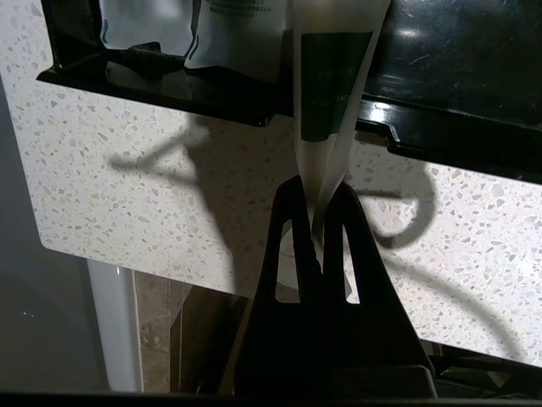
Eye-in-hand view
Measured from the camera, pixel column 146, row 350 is 0.720 meters away.
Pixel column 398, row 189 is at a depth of 0.182 meters.
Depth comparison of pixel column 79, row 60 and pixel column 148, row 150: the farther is pixel column 148, row 150.
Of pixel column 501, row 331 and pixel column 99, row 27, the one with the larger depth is pixel column 501, row 331.
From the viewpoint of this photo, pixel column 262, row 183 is 0.196 meters away.
